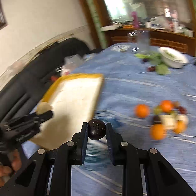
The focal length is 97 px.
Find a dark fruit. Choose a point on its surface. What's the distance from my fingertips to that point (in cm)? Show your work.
Where the fingertips would meet: at (96, 126), depth ≈ 12.9 cm
Dark fruit: at (96, 129), depth ≈ 11.0 cm
Ahead = object depth − fingertip depth = 11.0 − 12.9 = -1.9 cm
Right of the fingertips ≈ 0.0 cm
Down from the fingertips ≈ -0.2 cm
Distance = √(ahead² + right² + down²) = √((-1.9)² + 0.0² + (-0.2)²) = 1.9 cm
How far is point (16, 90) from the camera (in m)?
0.751
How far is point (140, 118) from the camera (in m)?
0.221
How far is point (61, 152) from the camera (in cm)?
6.2
